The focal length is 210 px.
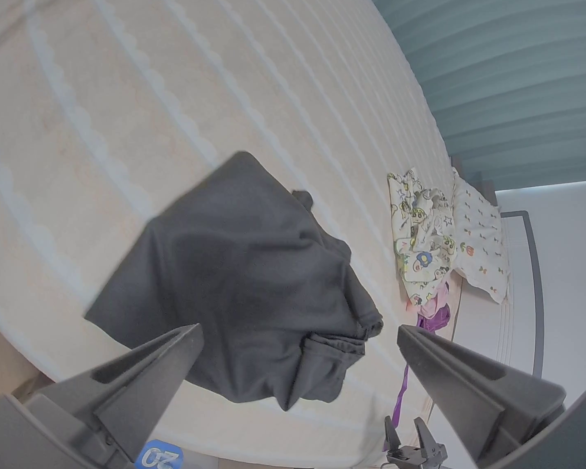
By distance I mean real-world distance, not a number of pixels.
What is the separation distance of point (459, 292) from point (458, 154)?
1042 mm

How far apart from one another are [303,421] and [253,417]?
92 mm

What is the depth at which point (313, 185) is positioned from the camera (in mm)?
275

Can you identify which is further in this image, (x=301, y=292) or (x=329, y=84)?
(x=329, y=84)

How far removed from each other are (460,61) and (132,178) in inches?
64.33

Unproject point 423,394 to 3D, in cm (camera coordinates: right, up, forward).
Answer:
(48.8, -61.3, 60.9)

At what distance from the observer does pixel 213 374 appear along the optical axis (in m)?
0.163

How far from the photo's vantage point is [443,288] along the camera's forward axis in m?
0.520

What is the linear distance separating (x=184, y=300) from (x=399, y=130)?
2.067 ft

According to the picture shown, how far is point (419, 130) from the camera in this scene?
67.4 cm

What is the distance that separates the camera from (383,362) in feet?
1.267

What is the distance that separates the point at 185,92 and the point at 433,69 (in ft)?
5.005

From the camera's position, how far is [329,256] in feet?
0.811

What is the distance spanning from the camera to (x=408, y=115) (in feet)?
1.985

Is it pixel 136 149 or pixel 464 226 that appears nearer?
pixel 136 149

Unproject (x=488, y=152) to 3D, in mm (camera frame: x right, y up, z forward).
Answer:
(1397, 578, 1107)

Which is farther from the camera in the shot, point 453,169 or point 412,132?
point 453,169

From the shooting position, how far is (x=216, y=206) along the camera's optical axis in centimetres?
17.3

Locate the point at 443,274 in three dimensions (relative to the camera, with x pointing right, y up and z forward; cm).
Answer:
(32.6, -9.0, 39.9)

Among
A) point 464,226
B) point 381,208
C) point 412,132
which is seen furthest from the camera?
point 464,226

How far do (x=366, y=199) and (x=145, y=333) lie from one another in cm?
35.9

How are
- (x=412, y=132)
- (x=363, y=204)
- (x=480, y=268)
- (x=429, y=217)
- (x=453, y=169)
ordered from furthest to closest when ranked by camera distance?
(x=453, y=169) → (x=480, y=268) → (x=412, y=132) → (x=429, y=217) → (x=363, y=204)

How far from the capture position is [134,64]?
0.440ft
